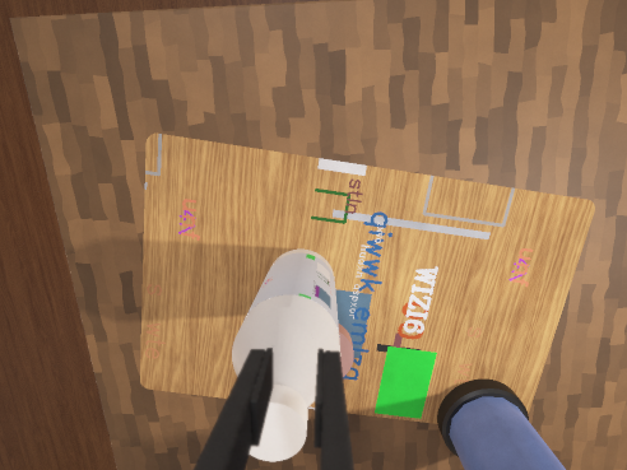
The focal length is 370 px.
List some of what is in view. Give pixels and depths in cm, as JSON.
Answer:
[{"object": "bottle", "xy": [295, 341], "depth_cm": 19.2}]

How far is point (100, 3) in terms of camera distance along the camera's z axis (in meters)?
0.968

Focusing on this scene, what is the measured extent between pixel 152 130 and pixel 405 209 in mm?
236

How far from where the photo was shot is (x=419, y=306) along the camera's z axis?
356 millimetres

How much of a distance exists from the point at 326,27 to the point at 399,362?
317 millimetres

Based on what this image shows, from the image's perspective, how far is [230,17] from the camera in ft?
1.026

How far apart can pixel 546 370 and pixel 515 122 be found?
0.828 feet

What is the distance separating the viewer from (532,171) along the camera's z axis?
32.8 centimetres

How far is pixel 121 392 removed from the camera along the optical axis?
386 millimetres

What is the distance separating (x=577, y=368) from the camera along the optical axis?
36.4 centimetres

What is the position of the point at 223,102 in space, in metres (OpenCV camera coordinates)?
(-0.076, -0.113, 0.326)

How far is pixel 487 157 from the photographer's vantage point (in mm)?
327

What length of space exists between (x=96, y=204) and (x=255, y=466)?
32.0 centimetres

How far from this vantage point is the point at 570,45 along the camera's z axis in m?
0.307

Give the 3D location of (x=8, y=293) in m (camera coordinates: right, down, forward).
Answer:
(-0.905, 0.178, 1.131)
